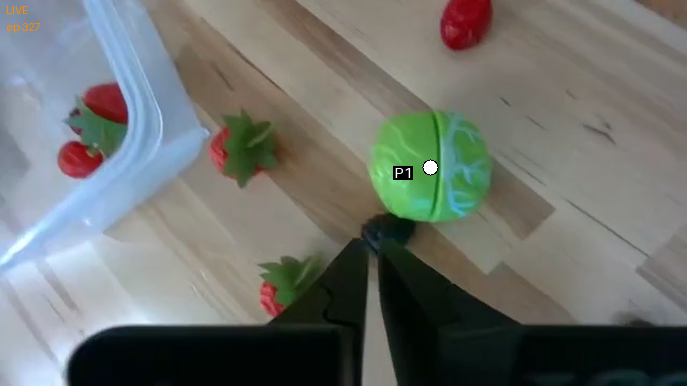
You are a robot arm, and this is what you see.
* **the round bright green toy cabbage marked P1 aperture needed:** 0.050 m
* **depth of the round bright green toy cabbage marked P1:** 0.137 m
